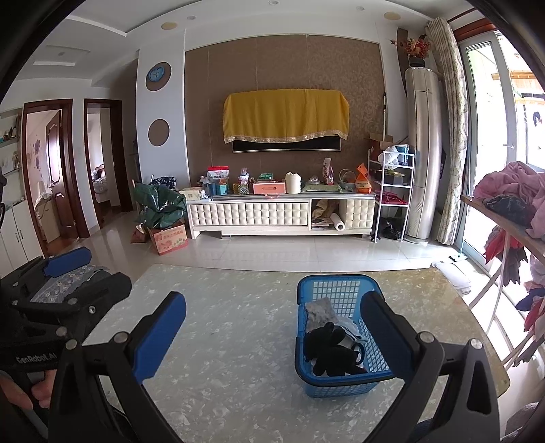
Query: how far between the blue basket located at [340, 383] and pixel [125, 253]
Use m. Format: JSON
Result: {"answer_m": 2.16}
Query: From this vantage point, how far off is the blue basket located at [340, 383] (m)? Format: JSON
Result: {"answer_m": 0.21}
Query: Estimate the distance between the camera and pixel [209, 197]. Use m. Format: JSON
Result: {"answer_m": 1.76}
Query: Which one is less deep in the scene, pixel [329, 283] or pixel [125, 253]? Format: JSON
Result: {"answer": "pixel [329, 283]"}
Query: For the log: distance between pixel [276, 320] and pixel [209, 197] (m)? Format: JSON
Result: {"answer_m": 1.51}
